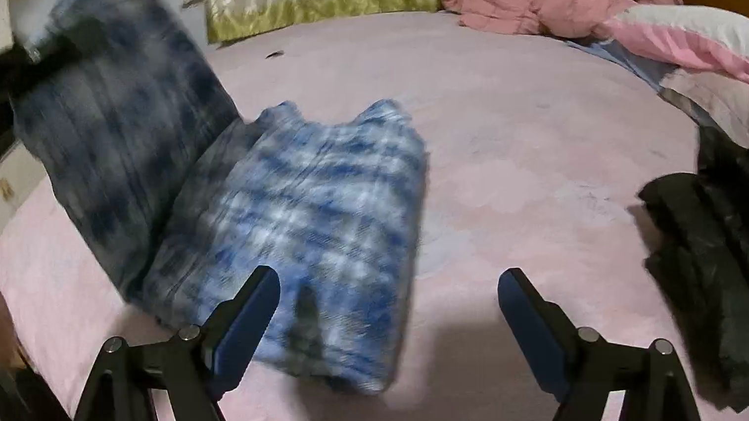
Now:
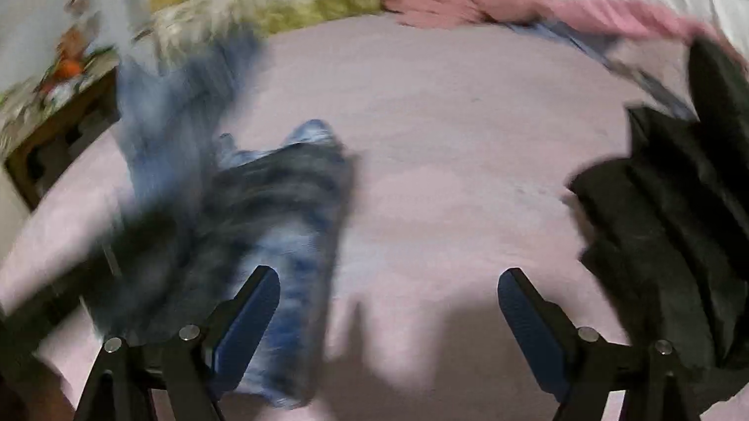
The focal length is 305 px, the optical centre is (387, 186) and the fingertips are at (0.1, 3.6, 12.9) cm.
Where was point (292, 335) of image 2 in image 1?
[383, 311]
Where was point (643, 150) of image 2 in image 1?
[707, 170]
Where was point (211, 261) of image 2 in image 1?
[288, 220]
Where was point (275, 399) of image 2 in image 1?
[359, 382]
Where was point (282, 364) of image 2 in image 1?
[371, 343]
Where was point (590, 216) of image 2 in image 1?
[659, 224]
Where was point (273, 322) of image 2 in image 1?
[362, 298]
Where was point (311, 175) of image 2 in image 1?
[396, 150]
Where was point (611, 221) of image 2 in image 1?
[684, 228]
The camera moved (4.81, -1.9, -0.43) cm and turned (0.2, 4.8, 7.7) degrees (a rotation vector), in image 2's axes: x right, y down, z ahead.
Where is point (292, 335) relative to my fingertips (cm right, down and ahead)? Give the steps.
Match in image 1: (383, 311)
Lens distortion: too large to triangulate
Depth by eye ≈ 14.9 cm
Right of the camera ≈ -5.3 cm
Down from the camera ≈ 8.3 cm
From the fingertips = (right, down, depth) - fingertips = (-5.3, 8.3, 14.9) - (0.1, 3.6, 12.9) = (-5.4, 4.7, 2.0) cm
Between the fingers? no
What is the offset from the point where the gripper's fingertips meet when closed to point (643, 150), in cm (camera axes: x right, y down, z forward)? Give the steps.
Match in image 1: (707, 170)
Lens distortion: too large to triangulate
Depth by eye ≈ 14.6 cm
Right of the camera ≈ 16.8 cm
Down from the camera ≈ -2.3 cm
From the fingertips = (right, down, depth) - fingertips = (16.8, -2.3, 14.6) - (0.1, 3.6, 12.9) = (16.7, -5.9, 1.7) cm
Between the fingers? no
